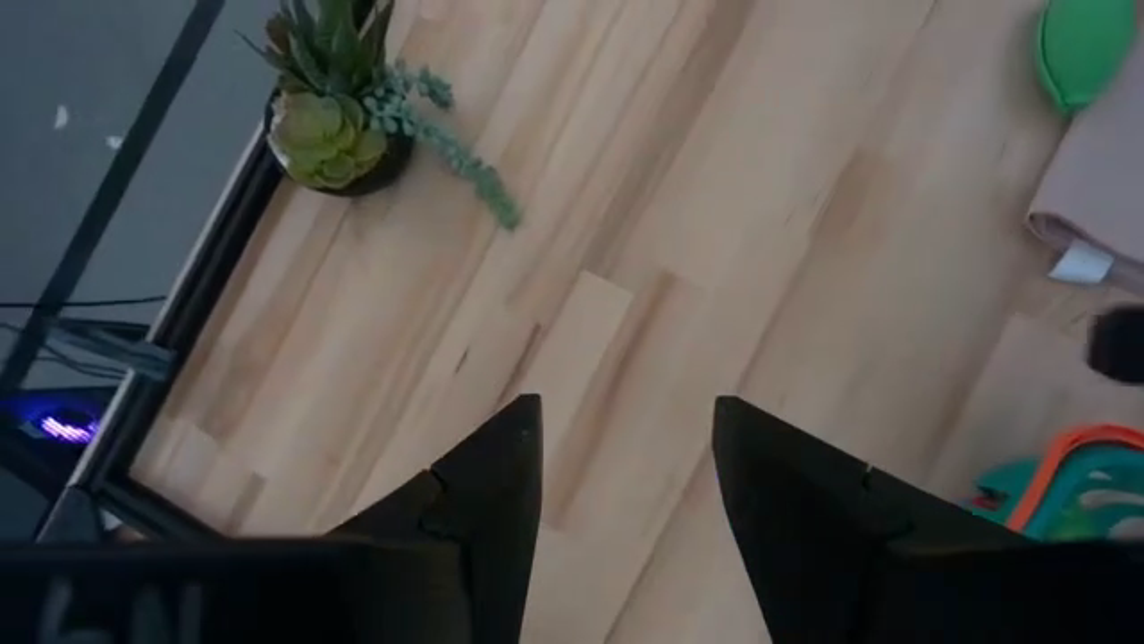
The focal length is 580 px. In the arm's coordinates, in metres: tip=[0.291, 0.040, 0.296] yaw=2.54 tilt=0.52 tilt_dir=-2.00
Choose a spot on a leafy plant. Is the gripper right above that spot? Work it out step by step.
Leafy plant: pixel (328, 145)
Going straight down, the gripper lands at: (634, 424)
Error right in the picture ≈ -0.194 m
Error up in the picture ≈ 0.178 m
Picture right, in the arm's axes = (cos(yaw), sin(yaw)) = (cos(2.54), sin(2.54)) = (-0.824, 0.566)
Picture up, in the arm's axes = (-sin(yaw), cos(yaw)) = (-0.566, -0.824)
Move = error right × picture right + error up × picture up = -0.194 × (-0.824, 0.566) + 0.178 × (-0.566, -0.824) = (0.059, -0.256) m
Goal = tip + move = (0.291, 0.040) + (0.059, -0.256) = (0.350, -0.216) m
Length of the move = √(0.059² + (-0.256)²) = 0.263 m
Lined up (within 0.02 m)? 0.263 ≥ 0.02, so no
